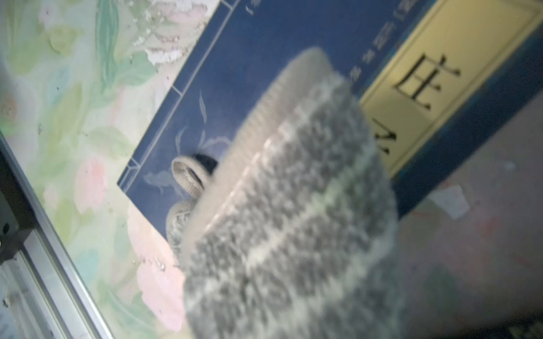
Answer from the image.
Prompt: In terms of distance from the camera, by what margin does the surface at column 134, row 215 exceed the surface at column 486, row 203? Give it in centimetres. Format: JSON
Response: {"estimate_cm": 5.2}

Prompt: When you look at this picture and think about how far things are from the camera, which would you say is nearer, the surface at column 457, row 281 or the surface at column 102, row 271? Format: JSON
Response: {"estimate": "surface at column 457, row 281"}

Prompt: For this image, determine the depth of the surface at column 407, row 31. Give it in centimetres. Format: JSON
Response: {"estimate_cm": 7.4}

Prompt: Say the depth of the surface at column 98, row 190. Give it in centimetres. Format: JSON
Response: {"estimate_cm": 14.3}

